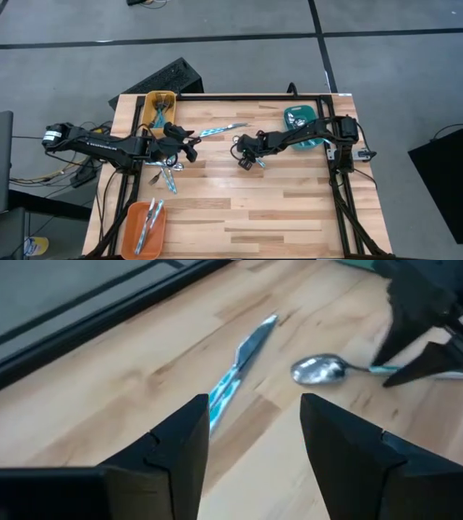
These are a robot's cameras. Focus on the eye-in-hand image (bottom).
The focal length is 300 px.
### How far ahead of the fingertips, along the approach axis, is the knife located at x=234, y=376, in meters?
~0.195 meters.

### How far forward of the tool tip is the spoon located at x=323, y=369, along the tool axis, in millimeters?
~200 millimeters.

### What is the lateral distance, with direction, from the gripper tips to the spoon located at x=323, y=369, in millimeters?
90 millimeters right.

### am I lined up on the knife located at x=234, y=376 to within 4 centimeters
No.

